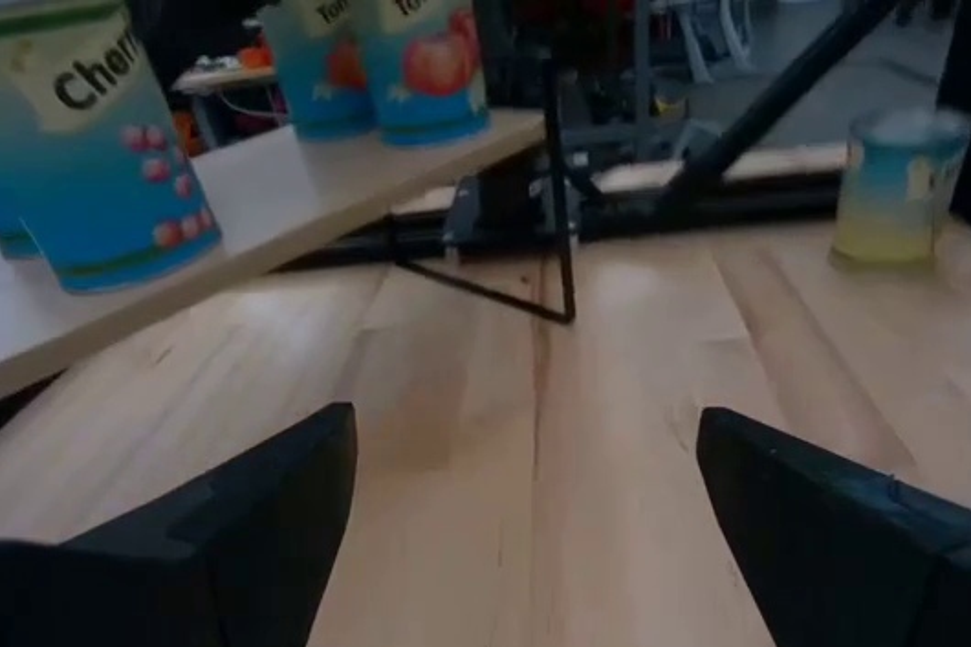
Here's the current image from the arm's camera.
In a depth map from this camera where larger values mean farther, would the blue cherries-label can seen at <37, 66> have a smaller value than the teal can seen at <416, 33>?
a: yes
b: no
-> a
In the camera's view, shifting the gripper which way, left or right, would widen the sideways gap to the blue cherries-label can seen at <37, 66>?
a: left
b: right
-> b
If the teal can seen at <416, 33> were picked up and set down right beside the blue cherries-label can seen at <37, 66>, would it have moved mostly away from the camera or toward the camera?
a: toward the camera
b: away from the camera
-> a
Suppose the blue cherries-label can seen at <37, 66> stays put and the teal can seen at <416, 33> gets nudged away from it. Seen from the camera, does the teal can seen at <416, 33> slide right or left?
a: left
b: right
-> b
